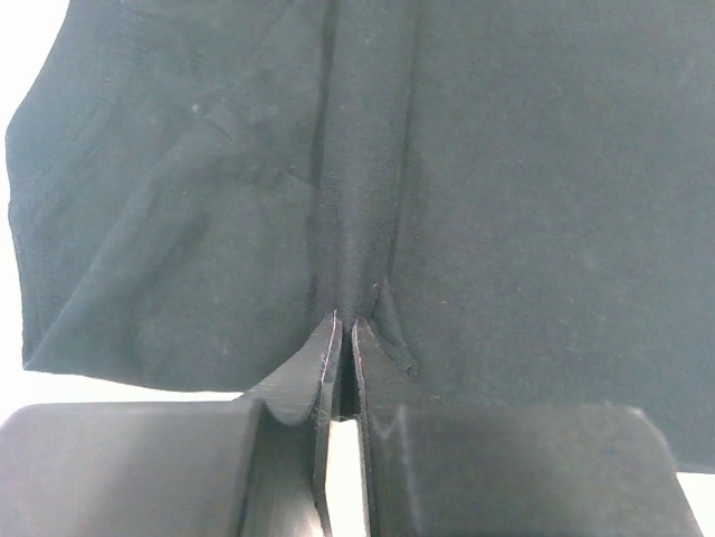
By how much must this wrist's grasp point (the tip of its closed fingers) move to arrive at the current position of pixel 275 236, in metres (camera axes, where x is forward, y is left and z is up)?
(0.003, 0.024, 0.030)

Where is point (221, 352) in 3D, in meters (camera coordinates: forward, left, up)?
(0.145, 0.042, -0.027)

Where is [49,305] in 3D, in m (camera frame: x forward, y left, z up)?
(0.152, 0.105, -0.012)

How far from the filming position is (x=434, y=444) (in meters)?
0.036

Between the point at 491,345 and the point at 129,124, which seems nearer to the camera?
the point at 491,345

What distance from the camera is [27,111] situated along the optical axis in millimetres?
157

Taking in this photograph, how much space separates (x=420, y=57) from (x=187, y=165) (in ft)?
0.302

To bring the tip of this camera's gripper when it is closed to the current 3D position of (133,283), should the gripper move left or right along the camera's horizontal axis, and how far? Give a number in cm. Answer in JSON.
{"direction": "left", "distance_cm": 7.4}

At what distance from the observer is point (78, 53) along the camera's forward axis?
0.526 ft

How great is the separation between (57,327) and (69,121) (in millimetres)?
75

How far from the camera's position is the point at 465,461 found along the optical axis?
1.24 inches

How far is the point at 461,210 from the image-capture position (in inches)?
5.89

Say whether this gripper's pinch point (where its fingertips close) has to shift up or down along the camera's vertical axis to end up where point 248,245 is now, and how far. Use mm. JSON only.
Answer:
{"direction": "up", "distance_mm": 27}

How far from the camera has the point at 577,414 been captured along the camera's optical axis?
3.4 cm

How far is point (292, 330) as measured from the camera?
14.7 cm

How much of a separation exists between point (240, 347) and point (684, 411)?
14.5 cm

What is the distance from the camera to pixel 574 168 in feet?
0.509

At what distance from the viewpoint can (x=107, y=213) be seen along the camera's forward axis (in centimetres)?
15.7

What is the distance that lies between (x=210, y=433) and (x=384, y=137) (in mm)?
133

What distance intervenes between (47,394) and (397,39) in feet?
0.580

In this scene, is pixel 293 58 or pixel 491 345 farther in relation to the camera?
pixel 293 58

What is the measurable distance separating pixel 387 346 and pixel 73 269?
0.114 m

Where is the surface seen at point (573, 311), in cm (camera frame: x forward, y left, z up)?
(14.4, -7.5, -1.3)

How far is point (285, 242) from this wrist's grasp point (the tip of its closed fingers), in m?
0.035
